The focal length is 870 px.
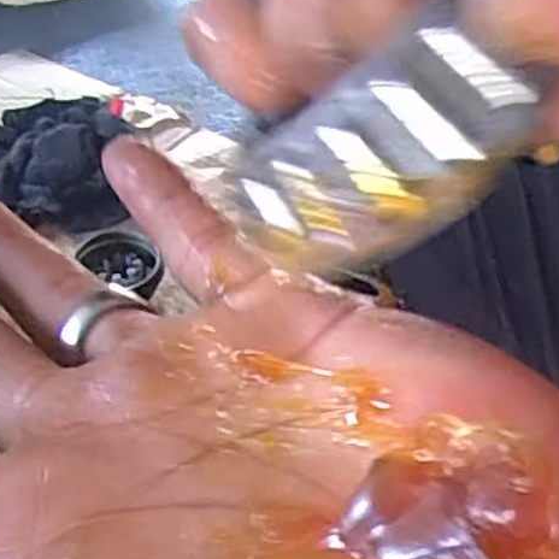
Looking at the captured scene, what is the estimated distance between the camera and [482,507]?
0.104 meters

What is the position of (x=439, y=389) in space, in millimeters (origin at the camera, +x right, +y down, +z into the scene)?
(25, 17, 135)

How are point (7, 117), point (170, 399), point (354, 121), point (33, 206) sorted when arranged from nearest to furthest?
point (354, 121), point (170, 399), point (33, 206), point (7, 117)

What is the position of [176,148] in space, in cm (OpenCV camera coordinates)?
(-10.3, -13.1, 85.9)

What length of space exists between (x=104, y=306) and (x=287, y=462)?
0.063 meters

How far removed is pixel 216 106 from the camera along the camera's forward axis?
918 millimetres

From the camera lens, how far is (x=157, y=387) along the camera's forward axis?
0.153 m

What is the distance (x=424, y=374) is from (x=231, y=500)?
0.036 m

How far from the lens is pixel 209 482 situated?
0.442 feet

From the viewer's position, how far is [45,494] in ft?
0.464

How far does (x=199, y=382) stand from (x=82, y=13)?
3.160 ft

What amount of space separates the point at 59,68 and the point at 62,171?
23.0cm

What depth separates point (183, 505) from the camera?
0.132 metres

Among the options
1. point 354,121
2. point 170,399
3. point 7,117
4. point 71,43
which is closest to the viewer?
point 354,121

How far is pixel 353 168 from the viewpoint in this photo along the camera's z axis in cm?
12.8

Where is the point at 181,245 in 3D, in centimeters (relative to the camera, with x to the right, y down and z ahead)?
(-2.1, -0.7, 18.3)

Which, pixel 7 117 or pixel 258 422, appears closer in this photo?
pixel 258 422

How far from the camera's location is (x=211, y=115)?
913 millimetres

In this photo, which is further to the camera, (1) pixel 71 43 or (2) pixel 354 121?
(1) pixel 71 43

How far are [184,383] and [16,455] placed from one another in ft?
0.101

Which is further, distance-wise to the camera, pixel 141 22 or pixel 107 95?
pixel 141 22

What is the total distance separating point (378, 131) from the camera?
0.126 meters

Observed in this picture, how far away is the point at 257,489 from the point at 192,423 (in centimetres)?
2.1
